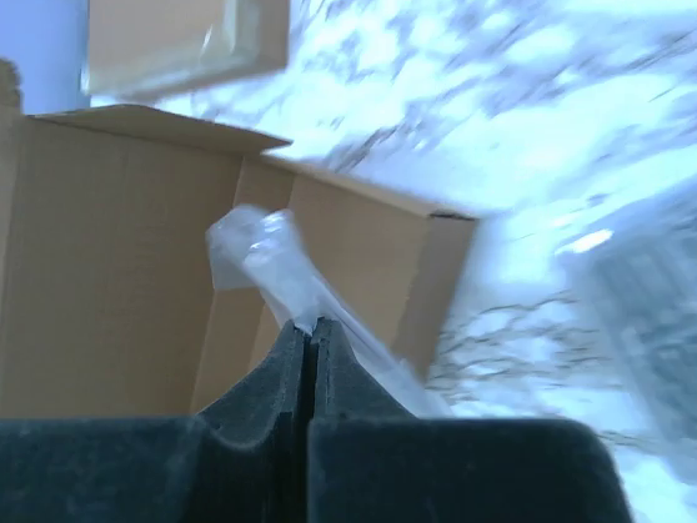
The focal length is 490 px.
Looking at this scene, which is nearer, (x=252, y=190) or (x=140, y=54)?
(x=252, y=190)

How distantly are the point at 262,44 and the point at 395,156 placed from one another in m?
0.157

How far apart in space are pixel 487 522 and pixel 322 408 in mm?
53

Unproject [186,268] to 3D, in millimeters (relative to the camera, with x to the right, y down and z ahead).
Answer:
(-120, 6, 361)

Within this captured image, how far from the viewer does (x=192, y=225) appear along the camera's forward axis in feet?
1.158

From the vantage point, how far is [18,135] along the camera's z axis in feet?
0.789

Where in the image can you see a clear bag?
(262, 261)

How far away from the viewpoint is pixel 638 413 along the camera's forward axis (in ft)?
0.941

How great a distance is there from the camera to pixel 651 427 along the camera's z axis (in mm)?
283

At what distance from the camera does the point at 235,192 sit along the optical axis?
37.8 centimetres

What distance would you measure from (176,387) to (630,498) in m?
0.326

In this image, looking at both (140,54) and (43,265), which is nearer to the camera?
(43,265)

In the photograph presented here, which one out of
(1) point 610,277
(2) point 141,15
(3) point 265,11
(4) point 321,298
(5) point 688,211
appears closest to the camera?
(4) point 321,298

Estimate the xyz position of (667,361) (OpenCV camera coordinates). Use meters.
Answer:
(0.181, 0.057, 0.277)

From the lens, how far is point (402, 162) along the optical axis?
380mm

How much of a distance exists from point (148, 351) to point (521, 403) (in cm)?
26.7

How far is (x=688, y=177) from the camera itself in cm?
27.1

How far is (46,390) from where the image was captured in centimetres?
29.8
